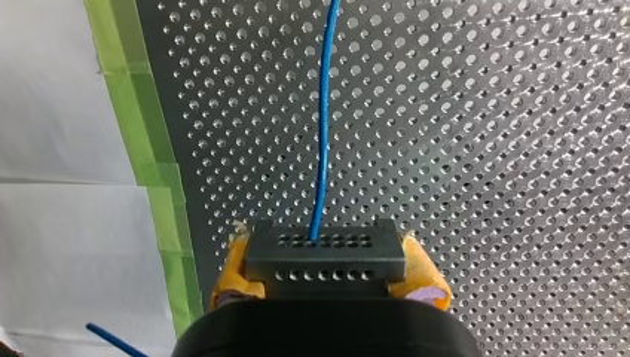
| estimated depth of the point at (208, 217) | 0.493 meters |
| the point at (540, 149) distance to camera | 0.415 meters |
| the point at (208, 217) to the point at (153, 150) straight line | 0.091 meters |
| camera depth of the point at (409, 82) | 0.404 meters |
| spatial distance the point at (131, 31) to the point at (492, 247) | 0.412 meters |
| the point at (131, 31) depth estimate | 0.418 meters |
